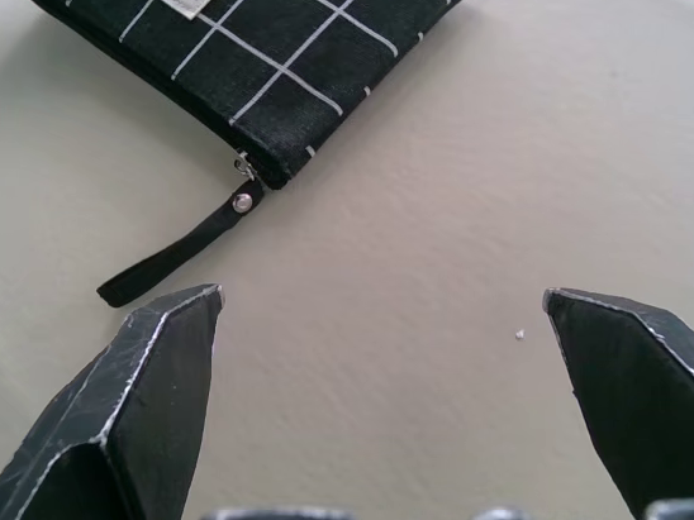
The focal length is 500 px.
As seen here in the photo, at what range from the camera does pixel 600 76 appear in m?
0.203

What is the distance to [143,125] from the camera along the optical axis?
0.731 ft

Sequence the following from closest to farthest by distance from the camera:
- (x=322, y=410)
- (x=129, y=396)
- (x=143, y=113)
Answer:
(x=129, y=396) < (x=322, y=410) < (x=143, y=113)

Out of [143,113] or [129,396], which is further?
[143,113]

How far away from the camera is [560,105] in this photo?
0.656 ft

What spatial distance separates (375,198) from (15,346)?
148 mm

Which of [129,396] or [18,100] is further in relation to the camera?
[18,100]

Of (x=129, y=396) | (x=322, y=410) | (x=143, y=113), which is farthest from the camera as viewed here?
(x=143, y=113)

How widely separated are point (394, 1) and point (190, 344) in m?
0.185

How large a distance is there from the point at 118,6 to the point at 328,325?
0.617 ft

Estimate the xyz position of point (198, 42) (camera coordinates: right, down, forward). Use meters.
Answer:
(-0.066, -0.097, 0.219)

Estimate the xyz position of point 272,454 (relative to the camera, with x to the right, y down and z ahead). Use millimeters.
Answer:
(-23, 62, 159)

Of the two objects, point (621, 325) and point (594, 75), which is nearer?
point (621, 325)

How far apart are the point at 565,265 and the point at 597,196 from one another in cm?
3.1

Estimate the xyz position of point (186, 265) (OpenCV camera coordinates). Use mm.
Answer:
(-62, 2, 194)

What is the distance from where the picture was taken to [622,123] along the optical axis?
0.626ft

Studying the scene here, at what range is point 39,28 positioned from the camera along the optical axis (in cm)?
26.2

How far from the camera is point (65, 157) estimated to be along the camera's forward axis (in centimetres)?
22.5

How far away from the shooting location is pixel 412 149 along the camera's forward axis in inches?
8.03

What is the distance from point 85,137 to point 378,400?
0.178 meters

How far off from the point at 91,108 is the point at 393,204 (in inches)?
6.00

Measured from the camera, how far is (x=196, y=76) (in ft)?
0.694

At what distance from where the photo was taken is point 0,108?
24.7 cm
